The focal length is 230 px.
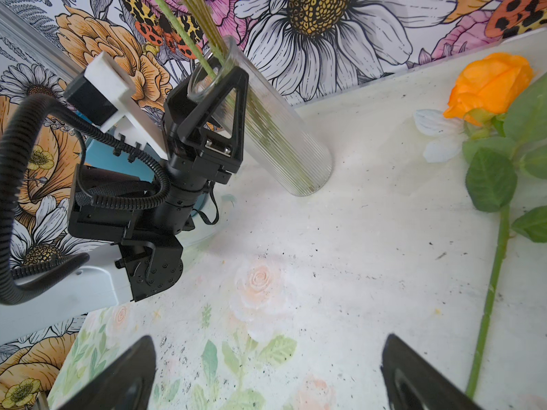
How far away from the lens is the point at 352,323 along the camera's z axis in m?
0.244

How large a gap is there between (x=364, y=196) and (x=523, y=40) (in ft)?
0.796

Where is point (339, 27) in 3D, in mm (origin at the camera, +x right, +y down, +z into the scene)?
(98, -248, 357)

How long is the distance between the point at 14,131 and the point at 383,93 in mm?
406

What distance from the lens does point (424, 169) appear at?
27.6cm

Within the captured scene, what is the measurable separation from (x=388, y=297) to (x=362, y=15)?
352mm

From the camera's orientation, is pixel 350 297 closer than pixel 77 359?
Yes

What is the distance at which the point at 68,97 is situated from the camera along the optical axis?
17.7 centimetres

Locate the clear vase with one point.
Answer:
[287,149]

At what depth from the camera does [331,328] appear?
0.832 ft

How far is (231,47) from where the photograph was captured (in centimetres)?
21.8

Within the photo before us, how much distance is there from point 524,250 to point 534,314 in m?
0.049

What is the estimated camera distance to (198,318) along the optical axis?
1.206 feet

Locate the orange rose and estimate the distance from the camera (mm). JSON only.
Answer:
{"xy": [489, 85], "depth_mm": 234}

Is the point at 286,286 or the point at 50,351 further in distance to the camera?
the point at 50,351

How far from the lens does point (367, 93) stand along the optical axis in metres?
0.378

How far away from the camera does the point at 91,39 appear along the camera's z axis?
51.1 centimetres

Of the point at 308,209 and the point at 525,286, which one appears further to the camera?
the point at 308,209

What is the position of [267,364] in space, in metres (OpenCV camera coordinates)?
(-0.008, 0.183, 0.275)
